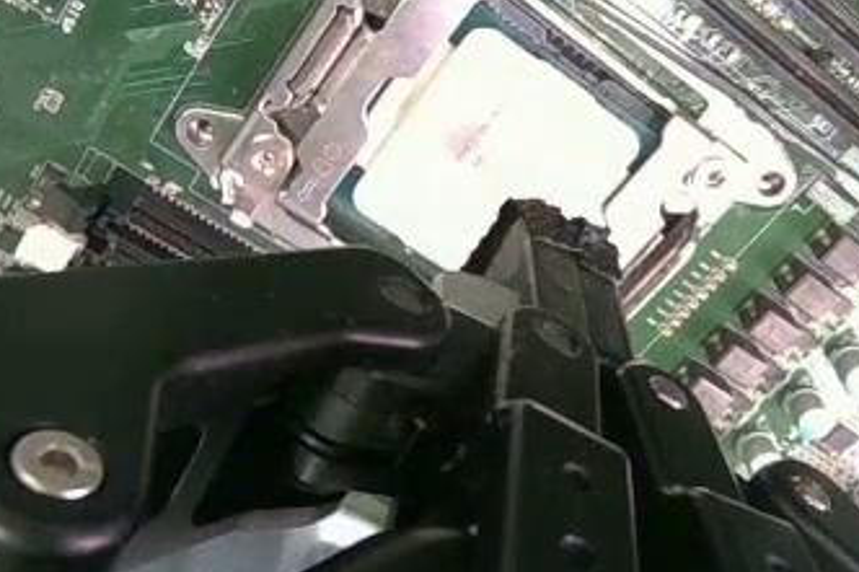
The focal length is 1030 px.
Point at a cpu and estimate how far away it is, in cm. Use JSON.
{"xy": [477, 125], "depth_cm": 18.4}
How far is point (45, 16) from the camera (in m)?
0.180
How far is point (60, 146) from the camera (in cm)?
19.3
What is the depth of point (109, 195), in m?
0.189
